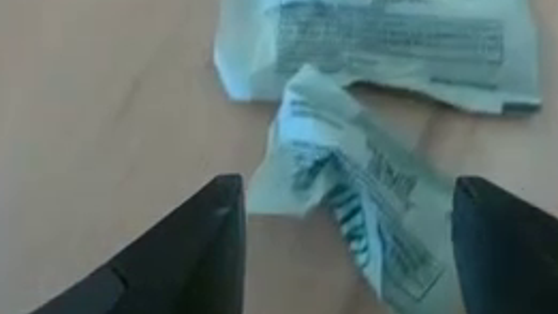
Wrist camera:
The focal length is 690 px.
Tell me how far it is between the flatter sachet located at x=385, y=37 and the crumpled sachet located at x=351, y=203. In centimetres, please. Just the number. 3
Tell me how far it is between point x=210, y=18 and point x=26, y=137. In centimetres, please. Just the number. 4
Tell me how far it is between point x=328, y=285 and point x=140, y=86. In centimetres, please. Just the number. 5
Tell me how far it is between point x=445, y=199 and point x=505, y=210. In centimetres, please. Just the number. 3
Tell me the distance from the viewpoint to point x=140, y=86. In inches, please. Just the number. 5
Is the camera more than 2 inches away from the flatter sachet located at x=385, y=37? yes
